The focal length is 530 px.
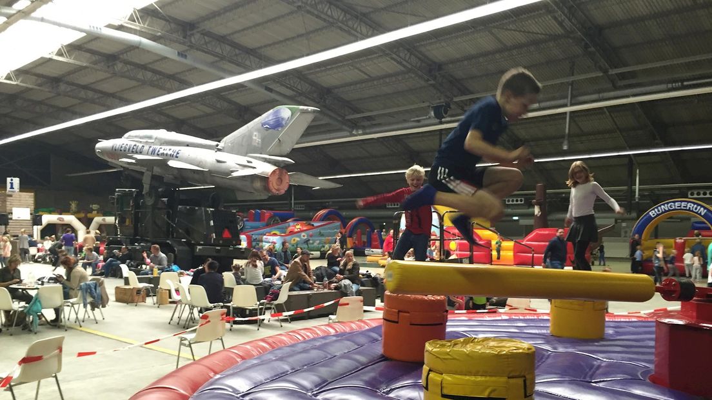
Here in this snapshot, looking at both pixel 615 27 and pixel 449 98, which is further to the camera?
pixel 449 98

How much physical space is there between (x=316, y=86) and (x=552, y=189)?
10.8 meters

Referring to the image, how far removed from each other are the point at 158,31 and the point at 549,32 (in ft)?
32.6

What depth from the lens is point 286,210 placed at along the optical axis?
1378 inches

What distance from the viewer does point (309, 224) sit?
22031mm

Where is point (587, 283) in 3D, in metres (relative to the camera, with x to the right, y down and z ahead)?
(1.21, 0.43, 2.74)

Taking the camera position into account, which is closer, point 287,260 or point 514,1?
point 514,1

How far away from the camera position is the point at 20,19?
35.5ft

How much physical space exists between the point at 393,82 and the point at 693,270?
385 inches

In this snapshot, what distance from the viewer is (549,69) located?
46.4ft

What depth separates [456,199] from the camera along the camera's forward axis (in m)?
2.40

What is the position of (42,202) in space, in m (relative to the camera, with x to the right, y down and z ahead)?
(-19.61, 0.18, 32.91)

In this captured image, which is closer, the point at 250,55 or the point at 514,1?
the point at 514,1

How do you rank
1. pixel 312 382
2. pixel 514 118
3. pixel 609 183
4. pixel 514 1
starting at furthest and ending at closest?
pixel 609 183 → pixel 514 1 → pixel 312 382 → pixel 514 118

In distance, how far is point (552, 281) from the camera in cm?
263

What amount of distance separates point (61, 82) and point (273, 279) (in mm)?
15683

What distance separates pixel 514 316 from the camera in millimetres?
5984

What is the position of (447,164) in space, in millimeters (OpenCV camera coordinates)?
(428, -168, 2469)

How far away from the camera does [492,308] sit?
8.62 meters

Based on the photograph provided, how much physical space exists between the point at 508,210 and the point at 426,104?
4853 mm

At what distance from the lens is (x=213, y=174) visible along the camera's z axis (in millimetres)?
13898

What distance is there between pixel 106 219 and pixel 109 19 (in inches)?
673

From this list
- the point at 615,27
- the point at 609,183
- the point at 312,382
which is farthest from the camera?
the point at 609,183
